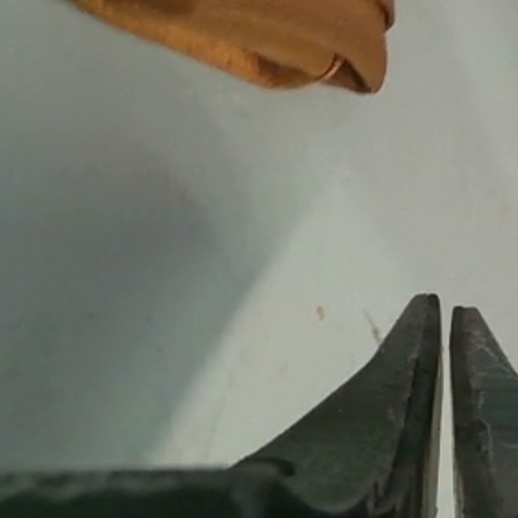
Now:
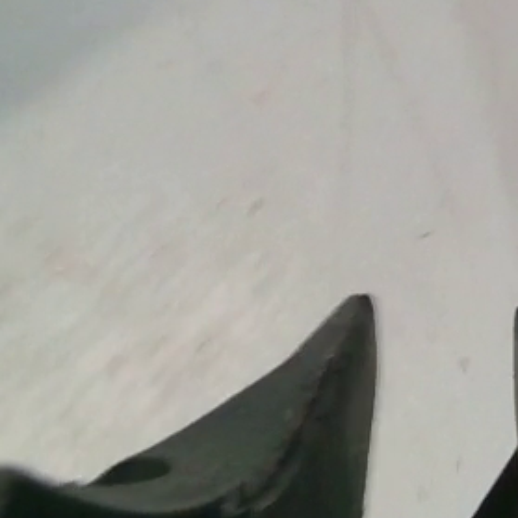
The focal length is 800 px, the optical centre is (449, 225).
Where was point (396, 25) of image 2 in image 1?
out of view
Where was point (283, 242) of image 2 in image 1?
out of view
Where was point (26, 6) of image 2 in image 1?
out of view
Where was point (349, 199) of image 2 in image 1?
out of view
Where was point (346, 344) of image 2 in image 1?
on the gripper
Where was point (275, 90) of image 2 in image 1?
out of view
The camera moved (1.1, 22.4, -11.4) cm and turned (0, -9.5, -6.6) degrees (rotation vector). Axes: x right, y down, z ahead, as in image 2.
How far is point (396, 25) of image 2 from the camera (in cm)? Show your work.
Match in image 1: out of view, so can't triangulate
Depth ≈ 28.2 cm
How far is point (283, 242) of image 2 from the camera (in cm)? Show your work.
Match in image 1: out of view, so can't triangulate
Depth ≈ 24.9 cm
